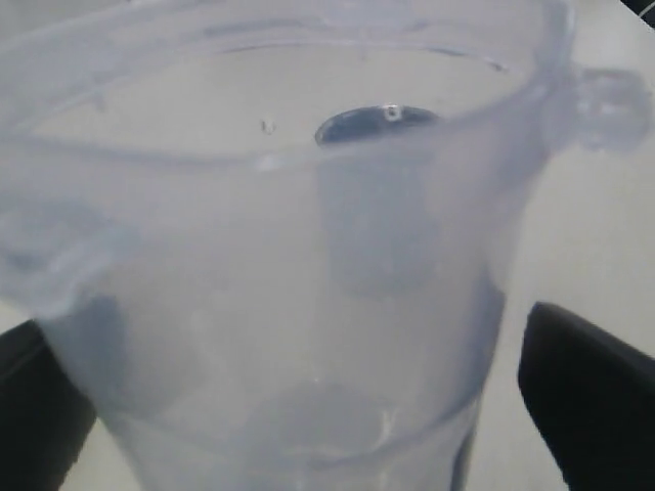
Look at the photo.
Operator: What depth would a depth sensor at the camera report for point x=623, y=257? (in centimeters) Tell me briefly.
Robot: Maybe 27.1cm.
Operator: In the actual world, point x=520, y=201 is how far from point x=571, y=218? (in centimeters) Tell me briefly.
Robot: It comes to 3.2cm.
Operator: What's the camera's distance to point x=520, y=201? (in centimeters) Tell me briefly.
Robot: I'd say 32.5cm.
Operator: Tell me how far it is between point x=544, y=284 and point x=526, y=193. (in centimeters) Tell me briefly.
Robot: They're about 9.0cm apart.
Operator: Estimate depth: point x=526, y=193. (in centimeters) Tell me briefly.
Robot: Its depth is about 33.1cm.
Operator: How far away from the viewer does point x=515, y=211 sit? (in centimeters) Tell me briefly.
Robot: Its depth is about 31.6cm.
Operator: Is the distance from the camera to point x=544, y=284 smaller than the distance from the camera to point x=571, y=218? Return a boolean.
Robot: True
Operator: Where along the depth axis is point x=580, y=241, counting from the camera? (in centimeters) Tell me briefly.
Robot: 28.5cm from the camera.
